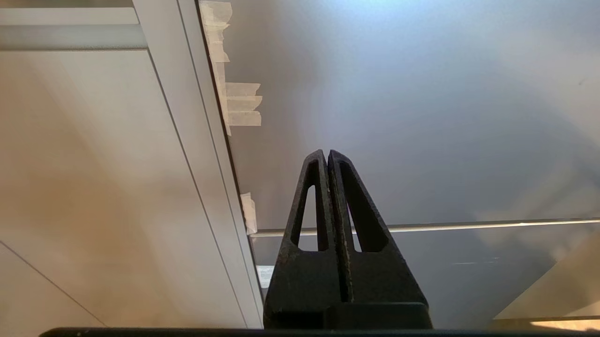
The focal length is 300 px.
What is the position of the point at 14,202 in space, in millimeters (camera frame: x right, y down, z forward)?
(-500, 60, 519)

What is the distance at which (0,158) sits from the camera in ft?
1.50

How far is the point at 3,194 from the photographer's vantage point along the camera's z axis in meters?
0.50

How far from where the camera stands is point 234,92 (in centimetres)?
40.0

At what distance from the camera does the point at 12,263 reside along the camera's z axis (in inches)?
24.03

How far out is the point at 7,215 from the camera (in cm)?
53.3

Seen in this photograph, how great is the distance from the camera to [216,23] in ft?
1.14

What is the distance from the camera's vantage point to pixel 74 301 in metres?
0.75

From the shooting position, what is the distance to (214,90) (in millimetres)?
398

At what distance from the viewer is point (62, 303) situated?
29.17 inches
